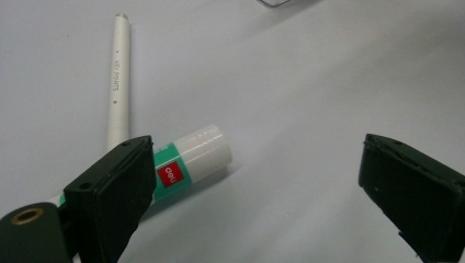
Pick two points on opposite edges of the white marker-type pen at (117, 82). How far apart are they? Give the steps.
Real size ≈ 1.2 cm
Edges: (111, 82), (129, 83)
Size in the image = √((129 − 111)² + (83 − 82)²) = 18 px
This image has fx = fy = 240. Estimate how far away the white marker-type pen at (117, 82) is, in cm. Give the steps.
Depth = focal length × real size / size in the image = 240 × 1.2 / 18 = 16.0 cm
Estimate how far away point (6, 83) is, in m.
0.171
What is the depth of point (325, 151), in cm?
15.7
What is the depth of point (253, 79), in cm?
18.6
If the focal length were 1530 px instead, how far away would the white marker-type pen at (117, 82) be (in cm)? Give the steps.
Depth = focal length × real size / size in the image = 1530 × 1.2 / 18 = 102.0 cm
